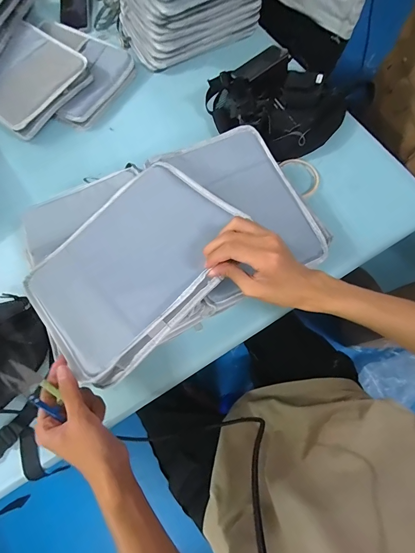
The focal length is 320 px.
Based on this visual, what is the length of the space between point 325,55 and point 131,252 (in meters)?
1.112

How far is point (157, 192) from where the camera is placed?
1.618 feet

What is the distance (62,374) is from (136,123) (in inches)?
22.77

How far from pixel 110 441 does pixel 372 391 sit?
41.51 inches

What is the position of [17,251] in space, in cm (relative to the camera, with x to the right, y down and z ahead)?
(-38.1, -5.1, 63.5)

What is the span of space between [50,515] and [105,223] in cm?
119.9

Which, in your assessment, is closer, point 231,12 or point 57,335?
point 57,335

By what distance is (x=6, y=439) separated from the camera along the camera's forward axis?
0.489 metres

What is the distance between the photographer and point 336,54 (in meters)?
1.086

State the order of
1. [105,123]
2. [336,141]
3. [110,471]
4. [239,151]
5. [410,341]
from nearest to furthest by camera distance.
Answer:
[110,471], [410,341], [239,151], [336,141], [105,123]

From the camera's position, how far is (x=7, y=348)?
538 mm

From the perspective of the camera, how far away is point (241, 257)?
34.5cm

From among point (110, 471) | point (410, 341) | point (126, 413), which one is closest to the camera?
point (110, 471)

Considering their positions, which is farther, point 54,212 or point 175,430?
point 175,430

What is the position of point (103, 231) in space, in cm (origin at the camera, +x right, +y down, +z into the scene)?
(-15.7, -6.8, 47.9)

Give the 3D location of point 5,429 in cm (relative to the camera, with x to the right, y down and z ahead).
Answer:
(-31.1, 23.6, 49.0)

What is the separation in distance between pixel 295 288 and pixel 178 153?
0.335m

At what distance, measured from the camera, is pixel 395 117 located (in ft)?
3.578

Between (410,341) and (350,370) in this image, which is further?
(350,370)

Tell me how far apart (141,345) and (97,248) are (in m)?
0.168

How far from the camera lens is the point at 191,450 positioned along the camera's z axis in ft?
1.892

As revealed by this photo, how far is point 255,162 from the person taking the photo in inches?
22.13

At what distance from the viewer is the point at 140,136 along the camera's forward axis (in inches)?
28.06
